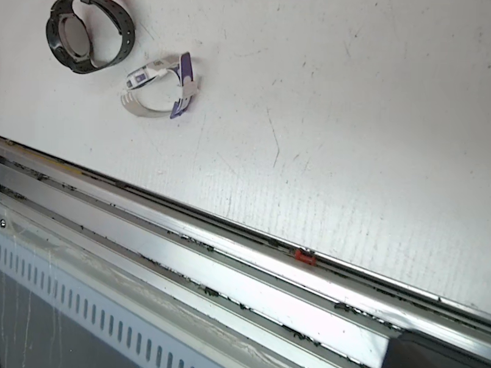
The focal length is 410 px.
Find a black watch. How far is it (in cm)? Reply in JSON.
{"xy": [67, 36], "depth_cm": 34.0}
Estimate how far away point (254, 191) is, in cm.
28.7
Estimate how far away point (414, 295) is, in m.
0.238
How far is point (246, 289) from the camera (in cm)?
29.1
